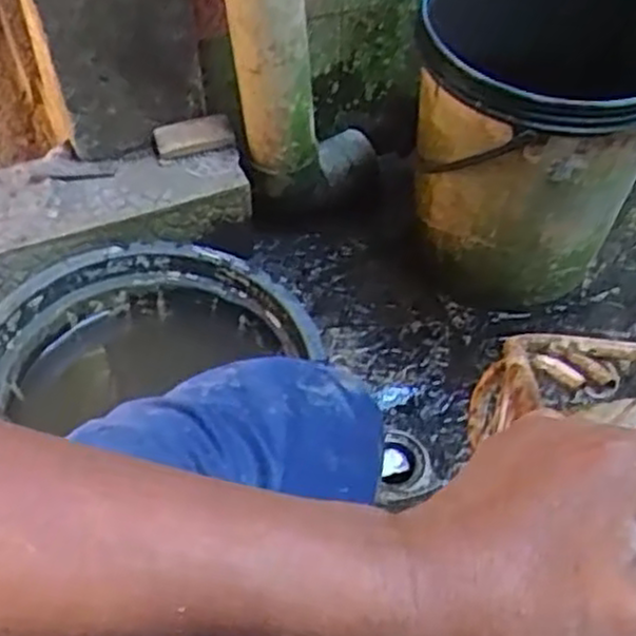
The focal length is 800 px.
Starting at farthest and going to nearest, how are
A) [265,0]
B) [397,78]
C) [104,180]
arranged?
[397,78] → [104,180] → [265,0]

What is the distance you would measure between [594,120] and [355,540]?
0.630 metres

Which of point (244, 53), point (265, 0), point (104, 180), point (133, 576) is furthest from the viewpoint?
point (104, 180)

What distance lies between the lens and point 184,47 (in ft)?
3.085

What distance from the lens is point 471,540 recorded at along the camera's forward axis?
0.265 m

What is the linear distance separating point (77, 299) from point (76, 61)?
264 mm

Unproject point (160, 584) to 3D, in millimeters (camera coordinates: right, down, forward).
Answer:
(-48, 82, 246)

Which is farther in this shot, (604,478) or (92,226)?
(92,226)

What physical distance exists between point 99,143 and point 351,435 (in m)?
0.693

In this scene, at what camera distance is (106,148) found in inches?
39.97

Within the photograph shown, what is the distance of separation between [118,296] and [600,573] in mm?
768

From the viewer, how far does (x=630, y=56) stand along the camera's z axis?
0.885m

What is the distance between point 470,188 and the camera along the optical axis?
0.888 metres

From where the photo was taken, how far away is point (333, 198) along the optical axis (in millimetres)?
1133

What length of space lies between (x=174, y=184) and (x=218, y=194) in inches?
2.37

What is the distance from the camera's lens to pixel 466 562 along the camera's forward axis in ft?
0.850

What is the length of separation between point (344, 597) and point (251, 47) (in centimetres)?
75.7

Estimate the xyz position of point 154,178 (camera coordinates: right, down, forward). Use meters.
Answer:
(-0.206, -0.175, 1.013)

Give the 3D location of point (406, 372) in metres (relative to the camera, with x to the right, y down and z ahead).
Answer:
(0.113, 0.070, 1.016)

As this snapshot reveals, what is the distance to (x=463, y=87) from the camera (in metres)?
0.833

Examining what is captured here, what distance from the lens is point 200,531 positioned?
252mm

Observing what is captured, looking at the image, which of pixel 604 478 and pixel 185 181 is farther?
pixel 185 181

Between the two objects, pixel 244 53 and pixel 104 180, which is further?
pixel 104 180
